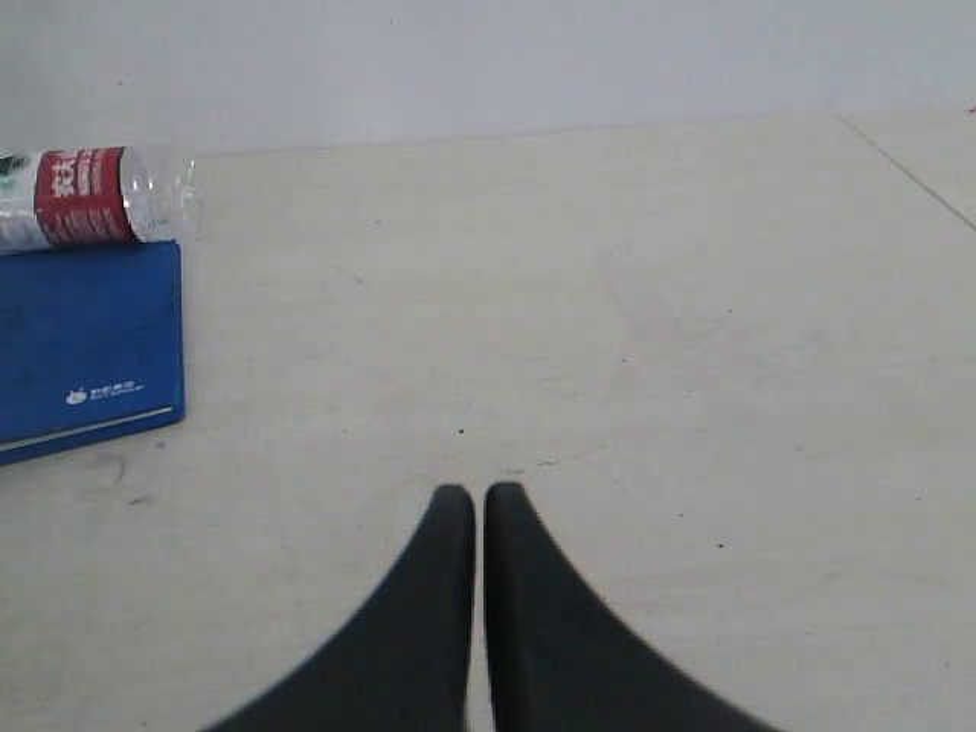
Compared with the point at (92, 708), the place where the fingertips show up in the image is higher.
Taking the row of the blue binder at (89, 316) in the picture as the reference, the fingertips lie below it.
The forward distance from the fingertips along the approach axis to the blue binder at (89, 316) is 12.3 inches.
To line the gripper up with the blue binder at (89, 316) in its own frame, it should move 8.8 inches to the left and 2.8 inches down.
